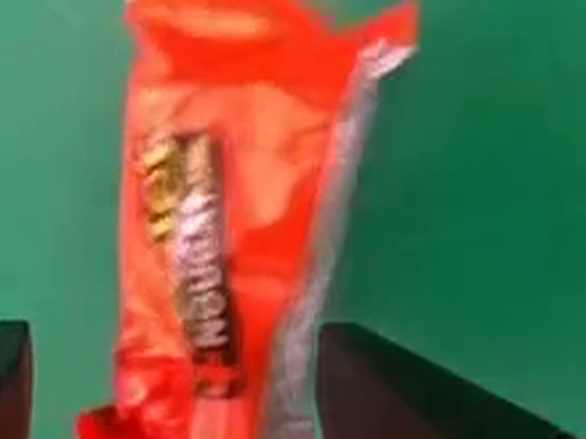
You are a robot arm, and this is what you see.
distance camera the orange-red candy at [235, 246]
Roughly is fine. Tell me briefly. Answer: Somewhere near 0.11m.
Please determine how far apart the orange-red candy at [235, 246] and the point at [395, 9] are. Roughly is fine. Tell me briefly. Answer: Looks like 0.04m.
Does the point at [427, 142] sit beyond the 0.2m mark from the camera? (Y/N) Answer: N
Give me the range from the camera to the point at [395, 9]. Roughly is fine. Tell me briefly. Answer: Close to 0.12m.
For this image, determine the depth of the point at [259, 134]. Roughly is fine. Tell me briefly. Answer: Looks like 0.11m.
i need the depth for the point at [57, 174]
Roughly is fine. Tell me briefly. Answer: The depth is 0.13m.
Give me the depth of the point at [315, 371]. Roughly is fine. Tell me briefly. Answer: About 0.12m from the camera.
